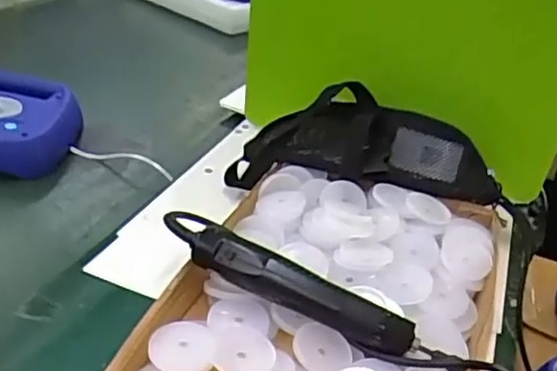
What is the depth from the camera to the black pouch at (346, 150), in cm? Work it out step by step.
Opposite edges: (224, 173), (502, 192)
Real size parallel to the image plane ≈ 31.9 cm
Apparent size = √((502 - 224)² + (192 - 173)²) = 279 px
Focal length ≈ 630 px
Depth = focal length × real size / apparent size = 630 × 31.9 / 279 = 72.0 cm
